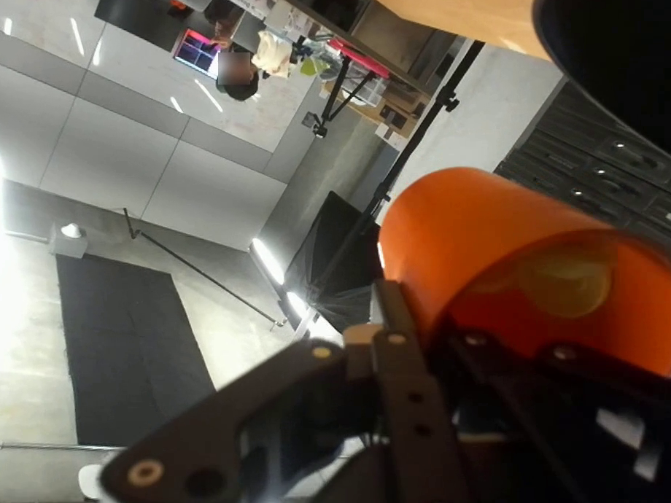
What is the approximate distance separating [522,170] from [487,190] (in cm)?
159.0

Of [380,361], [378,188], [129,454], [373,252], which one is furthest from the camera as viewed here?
[373,252]

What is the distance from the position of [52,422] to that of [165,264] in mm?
2205

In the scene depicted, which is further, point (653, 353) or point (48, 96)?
point (48, 96)

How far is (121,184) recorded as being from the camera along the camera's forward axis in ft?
17.09

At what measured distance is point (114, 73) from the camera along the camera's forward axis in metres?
4.62

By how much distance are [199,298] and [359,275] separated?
140.48 inches

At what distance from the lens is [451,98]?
1.37m

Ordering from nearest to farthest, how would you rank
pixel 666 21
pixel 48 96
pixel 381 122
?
pixel 666 21, pixel 381 122, pixel 48 96

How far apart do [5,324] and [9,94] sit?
2169 mm

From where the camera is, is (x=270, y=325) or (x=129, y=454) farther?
(x=270, y=325)

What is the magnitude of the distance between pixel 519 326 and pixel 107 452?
3335 millimetres

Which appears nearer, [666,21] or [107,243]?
[666,21]

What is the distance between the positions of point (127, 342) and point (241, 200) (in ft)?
7.89

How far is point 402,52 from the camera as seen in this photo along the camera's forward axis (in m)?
2.77

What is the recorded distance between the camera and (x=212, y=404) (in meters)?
0.10

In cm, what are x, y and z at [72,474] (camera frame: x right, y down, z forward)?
(-141.4, 120.0, 280.3)

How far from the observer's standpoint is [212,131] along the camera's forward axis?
5.28 metres

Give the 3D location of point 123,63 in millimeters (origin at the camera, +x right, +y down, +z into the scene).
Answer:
(-1866, -1662, 4613)

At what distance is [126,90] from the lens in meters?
4.74

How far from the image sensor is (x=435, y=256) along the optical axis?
6.01 inches

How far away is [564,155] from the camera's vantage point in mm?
1572

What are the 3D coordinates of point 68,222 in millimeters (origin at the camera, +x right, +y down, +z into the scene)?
(-2397, -260, 4683)
